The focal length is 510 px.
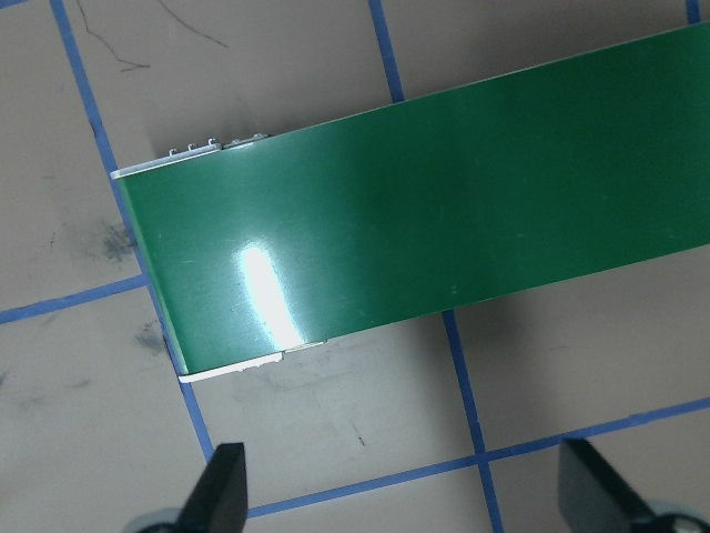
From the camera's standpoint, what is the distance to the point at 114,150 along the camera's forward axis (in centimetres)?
42.4

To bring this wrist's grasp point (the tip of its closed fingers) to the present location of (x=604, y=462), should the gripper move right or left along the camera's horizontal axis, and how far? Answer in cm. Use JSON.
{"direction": "right", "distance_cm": 4.9}

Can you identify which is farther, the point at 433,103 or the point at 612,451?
the point at 612,451

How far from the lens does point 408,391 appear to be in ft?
1.517

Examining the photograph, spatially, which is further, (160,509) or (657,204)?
(160,509)

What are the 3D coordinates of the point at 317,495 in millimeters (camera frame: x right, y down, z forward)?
(-39, 216, 481)

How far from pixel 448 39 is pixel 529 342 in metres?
0.265

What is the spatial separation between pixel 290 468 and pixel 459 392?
6.76 inches

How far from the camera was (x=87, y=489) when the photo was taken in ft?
1.572

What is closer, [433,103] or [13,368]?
[433,103]

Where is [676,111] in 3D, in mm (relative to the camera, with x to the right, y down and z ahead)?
(221, -107, 356)

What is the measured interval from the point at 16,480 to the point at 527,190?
52.1 cm

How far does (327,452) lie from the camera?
18.62 inches

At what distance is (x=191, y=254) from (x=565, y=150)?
0.276 meters

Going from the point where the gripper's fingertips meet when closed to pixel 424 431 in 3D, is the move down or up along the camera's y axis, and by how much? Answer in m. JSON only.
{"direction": "down", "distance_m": 0.093}

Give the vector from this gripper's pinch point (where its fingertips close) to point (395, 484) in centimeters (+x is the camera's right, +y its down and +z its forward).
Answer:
(2.1, 14.6, 31.9)

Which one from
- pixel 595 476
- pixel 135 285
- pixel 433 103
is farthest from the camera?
pixel 135 285

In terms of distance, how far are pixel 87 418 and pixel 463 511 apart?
35.9cm

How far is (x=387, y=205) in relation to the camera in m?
0.366

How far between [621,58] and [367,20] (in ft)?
0.621

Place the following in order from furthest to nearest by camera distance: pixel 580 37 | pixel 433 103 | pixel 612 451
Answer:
pixel 612 451
pixel 580 37
pixel 433 103

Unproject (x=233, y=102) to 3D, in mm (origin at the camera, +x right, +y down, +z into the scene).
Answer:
(-103, -133, 417)

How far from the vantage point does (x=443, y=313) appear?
1.477 feet

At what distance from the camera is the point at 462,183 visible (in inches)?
14.30

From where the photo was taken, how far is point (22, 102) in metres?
0.417

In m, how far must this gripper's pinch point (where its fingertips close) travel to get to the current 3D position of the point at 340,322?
0.219

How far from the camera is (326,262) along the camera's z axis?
0.372m
